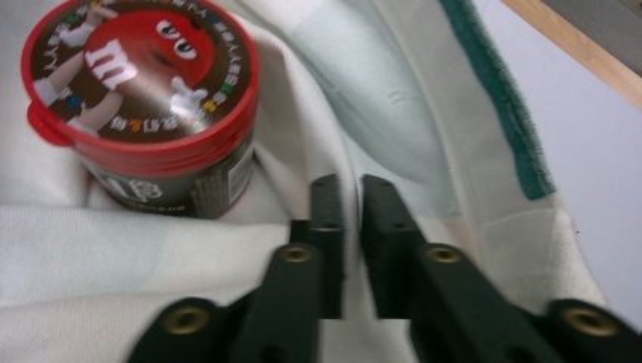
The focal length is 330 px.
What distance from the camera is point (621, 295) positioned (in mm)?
194

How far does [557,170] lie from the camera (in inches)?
8.79

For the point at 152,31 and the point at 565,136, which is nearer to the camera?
the point at 152,31

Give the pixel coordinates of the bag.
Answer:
(394,114)

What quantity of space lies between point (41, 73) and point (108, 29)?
21 mm

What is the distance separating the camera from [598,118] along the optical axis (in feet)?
0.845

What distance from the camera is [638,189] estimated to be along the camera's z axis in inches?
9.26

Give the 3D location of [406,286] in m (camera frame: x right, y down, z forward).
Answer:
(0.020, 0.025, 0.077)

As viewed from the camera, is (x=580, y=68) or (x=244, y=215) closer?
(x=244, y=215)

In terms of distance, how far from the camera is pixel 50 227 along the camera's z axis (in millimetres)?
90

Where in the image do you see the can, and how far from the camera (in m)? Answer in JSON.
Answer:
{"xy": [144, 99], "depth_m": 0.089}

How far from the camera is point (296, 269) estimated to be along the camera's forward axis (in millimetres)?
64

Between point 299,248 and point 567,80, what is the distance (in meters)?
0.302

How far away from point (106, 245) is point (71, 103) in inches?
1.55

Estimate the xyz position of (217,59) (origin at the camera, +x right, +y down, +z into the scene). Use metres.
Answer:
(-0.032, -0.037, 0.100)

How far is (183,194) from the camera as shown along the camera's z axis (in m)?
0.113

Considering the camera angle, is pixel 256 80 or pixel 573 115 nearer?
pixel 256 80

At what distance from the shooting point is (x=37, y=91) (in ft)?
0.281

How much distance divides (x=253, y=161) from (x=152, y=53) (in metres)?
0.077
